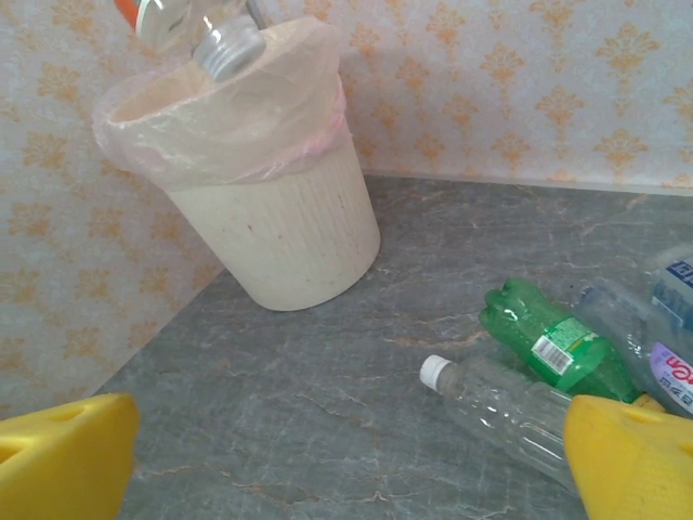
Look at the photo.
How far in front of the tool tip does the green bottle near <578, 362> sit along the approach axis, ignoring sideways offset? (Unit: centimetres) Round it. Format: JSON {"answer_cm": 19}
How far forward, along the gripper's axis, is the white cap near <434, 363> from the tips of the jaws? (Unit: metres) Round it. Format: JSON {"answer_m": 0.24}
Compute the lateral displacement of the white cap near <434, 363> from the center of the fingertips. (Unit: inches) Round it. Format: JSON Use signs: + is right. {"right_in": 3}
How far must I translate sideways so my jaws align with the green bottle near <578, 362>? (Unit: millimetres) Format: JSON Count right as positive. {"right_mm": 180}
